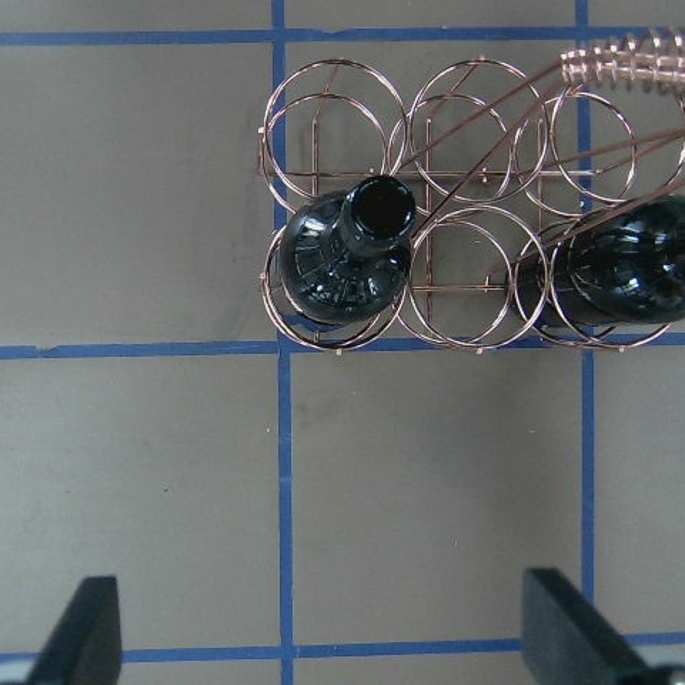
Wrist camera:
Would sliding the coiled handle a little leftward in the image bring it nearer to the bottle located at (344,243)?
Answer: Yes.
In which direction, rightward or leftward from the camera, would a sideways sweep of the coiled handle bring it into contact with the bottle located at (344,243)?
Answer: Leftward.
